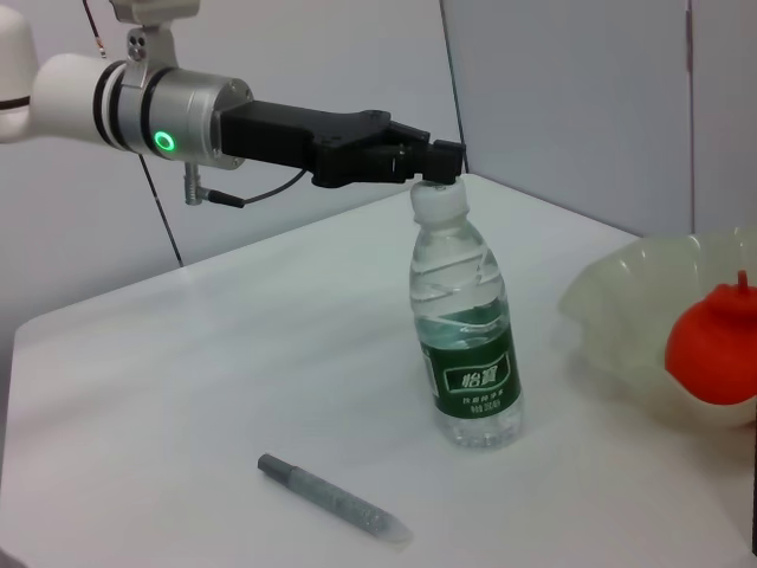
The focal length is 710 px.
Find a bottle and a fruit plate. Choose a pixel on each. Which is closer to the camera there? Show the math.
Bottle: at (467, 343), depth ≈ 43.3 cm
Fruit plate: at (615, 308), depth ≈ 53.7 cm
Depths: 43.3 < 53.7
Closer to the camera: bottle
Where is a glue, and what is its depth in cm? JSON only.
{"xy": [337, 503], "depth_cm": 43.7}
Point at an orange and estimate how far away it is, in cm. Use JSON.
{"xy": [716, 343], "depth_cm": 44.1}
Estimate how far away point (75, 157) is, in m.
0.794
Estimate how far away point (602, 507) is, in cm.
40.6
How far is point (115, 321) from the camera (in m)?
0.764
